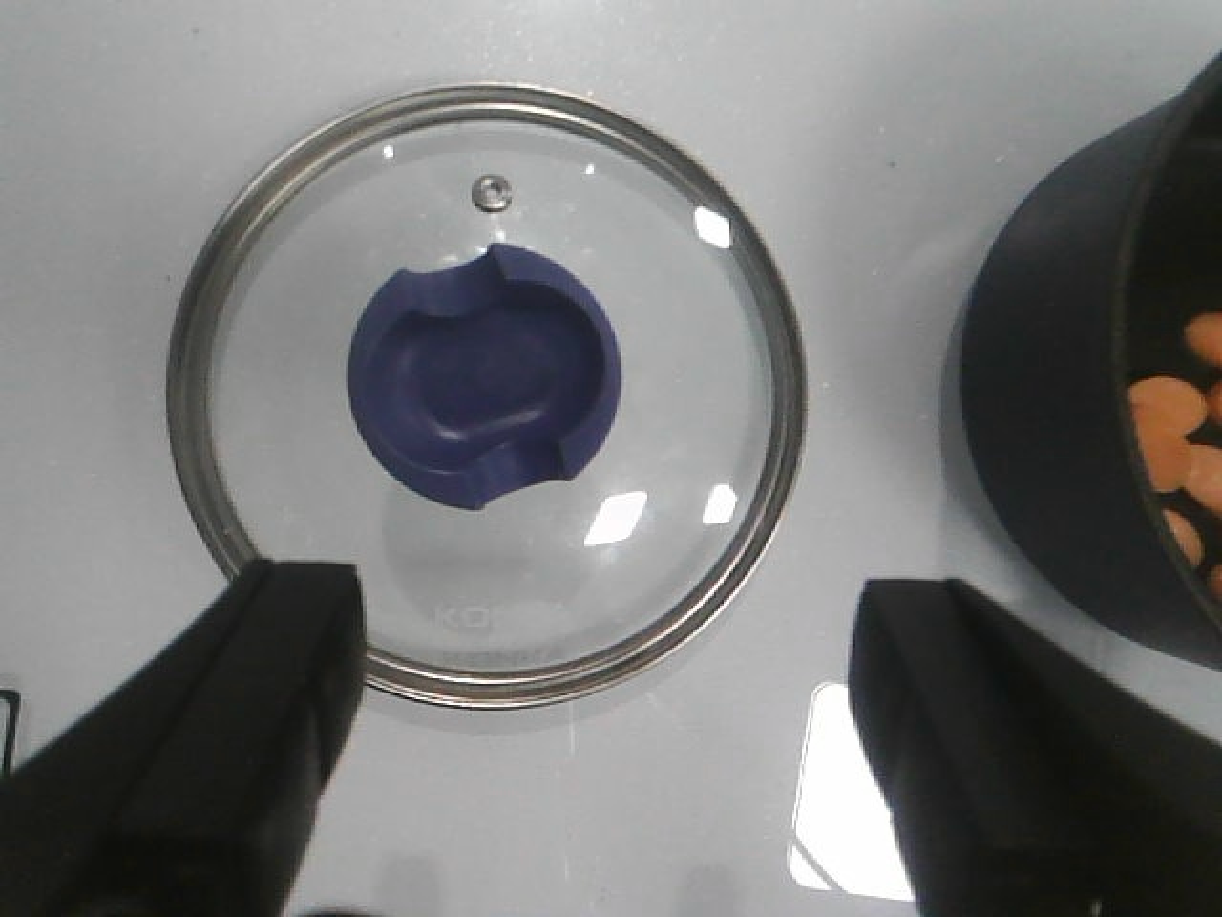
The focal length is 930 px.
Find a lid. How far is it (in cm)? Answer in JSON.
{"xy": [527, 409], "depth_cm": 22.0}
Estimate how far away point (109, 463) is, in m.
0.259
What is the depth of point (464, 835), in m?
0.262
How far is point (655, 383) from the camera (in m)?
0.273
